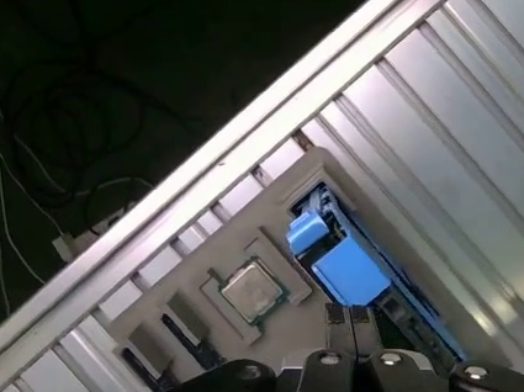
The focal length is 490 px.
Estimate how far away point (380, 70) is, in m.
0.353
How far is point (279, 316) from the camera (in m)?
0.347
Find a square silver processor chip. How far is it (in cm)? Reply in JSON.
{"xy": [250, 290], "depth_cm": 33.6}
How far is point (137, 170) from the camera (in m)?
1.197
